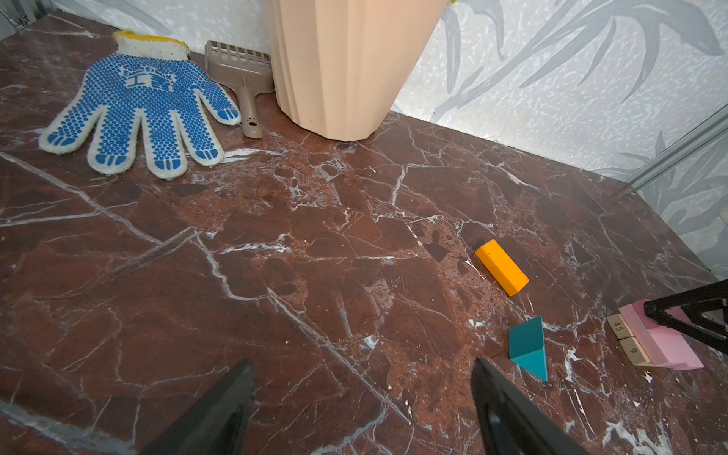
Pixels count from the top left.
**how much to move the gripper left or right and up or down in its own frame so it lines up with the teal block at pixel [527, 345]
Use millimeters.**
right by 150, then down by 104

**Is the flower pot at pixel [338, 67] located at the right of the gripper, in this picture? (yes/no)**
No.

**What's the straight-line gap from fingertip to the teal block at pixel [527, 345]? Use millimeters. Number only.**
206

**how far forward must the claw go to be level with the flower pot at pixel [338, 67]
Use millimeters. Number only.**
237

